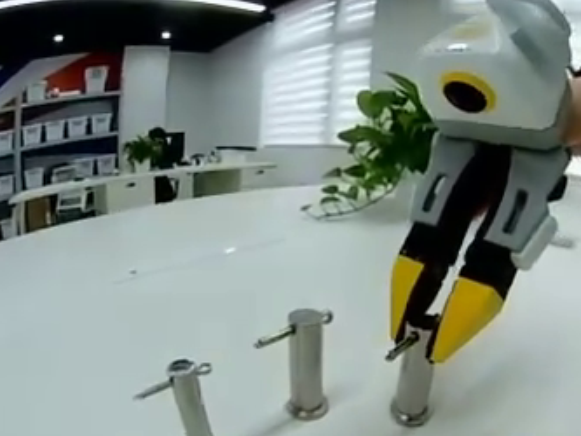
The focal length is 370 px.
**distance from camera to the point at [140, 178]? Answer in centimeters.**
About 281.7 cm from the camera.

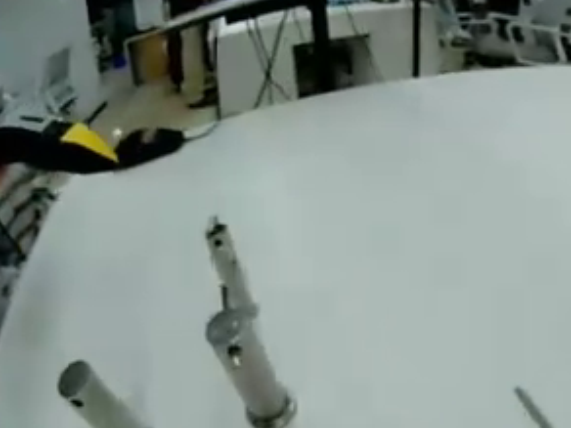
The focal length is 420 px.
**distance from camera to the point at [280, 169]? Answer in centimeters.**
About 42.1 cm from the camera.

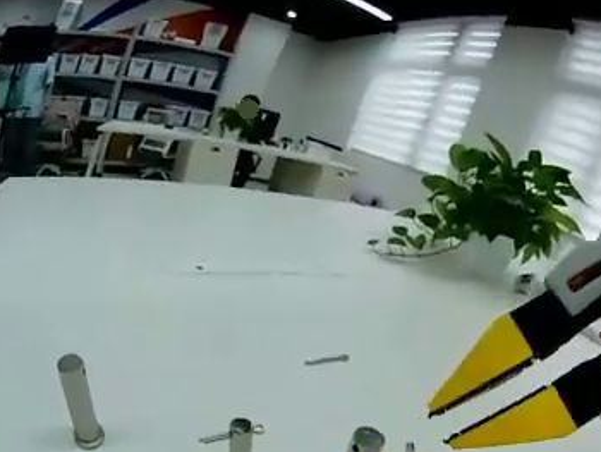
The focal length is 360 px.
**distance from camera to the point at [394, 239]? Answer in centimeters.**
About 75.9 cm from the camera.

